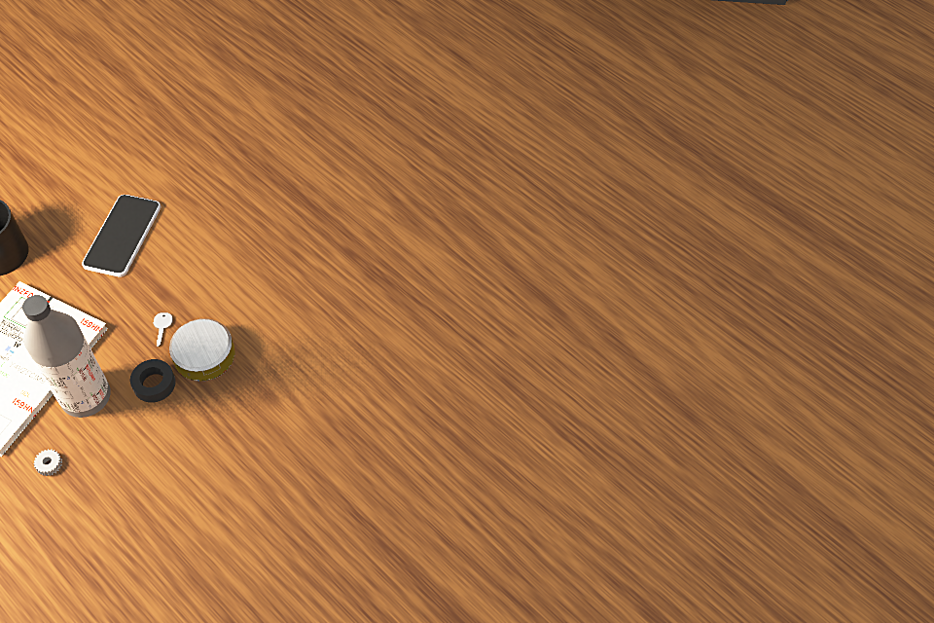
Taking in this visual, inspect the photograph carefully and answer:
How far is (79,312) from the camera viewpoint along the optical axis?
163.6 centimetres

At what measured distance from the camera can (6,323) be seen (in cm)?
162.6

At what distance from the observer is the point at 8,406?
1.55m

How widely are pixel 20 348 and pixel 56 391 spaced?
0.462ft

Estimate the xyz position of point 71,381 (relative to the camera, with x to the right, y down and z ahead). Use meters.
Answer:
(-0.507, 0.089, 1.483)

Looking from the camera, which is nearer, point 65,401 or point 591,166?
point 65,401

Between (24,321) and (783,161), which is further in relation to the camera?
(783,161)

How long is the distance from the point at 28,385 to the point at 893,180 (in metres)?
1.31

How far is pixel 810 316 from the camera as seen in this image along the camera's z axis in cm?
164.6

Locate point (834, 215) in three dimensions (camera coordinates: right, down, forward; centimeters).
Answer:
(55.5, -14.5, 174.7)

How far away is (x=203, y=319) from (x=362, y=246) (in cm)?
26.1

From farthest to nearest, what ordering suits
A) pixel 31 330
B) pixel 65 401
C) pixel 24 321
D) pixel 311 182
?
pixel 311 182 → pixel 24 321 → pixel 65 401 → pixel 31 330

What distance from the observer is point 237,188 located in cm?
177.9

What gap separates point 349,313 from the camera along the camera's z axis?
165.0 centimetres

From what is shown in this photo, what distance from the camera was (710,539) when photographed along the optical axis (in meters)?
1.46

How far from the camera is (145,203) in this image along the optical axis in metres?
1.75

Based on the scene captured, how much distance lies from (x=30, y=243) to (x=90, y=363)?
12.71 inches
